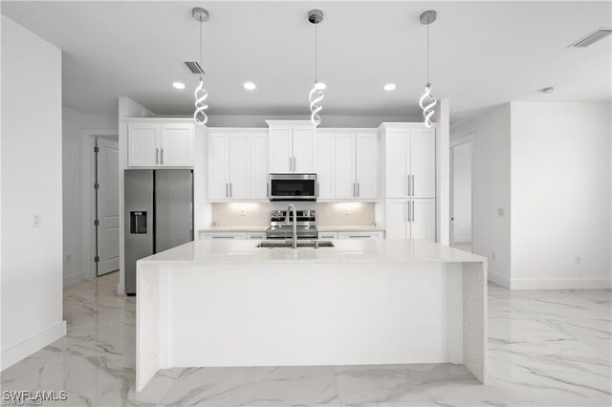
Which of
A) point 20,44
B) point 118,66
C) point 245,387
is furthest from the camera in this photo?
point 118,66

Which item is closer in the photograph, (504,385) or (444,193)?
(504,385)

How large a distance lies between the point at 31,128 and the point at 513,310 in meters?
5.31

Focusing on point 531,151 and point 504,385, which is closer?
point 504,385

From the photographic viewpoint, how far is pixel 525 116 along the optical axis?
189 inches

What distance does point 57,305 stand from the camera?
10.0 feet

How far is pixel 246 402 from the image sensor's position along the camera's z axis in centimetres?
206

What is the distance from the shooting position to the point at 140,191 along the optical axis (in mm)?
4465

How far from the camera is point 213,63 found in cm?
340

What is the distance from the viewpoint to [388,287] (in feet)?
8.29

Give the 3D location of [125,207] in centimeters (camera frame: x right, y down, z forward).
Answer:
(-249, 6, 447)

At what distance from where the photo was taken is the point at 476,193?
5.64 m

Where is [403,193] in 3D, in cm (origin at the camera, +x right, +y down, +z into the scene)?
(143, -15, 477)

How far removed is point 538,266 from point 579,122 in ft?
7.27

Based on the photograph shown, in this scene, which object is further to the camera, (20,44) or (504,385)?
(20,44)

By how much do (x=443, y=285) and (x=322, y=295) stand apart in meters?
0.95

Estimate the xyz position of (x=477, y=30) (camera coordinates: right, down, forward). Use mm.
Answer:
(1453, -1469, 2736)

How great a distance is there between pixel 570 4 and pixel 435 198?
109 inches

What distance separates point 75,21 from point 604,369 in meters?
5.00

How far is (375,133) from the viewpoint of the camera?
5062 mm

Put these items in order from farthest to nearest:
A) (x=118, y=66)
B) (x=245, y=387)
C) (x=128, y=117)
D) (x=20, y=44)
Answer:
(x=128, y=117)
(x=118, y=66)
(x=20, y=44)
(x=245, y=387)

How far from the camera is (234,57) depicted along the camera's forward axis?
327 cm

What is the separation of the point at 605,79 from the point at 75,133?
7.48m
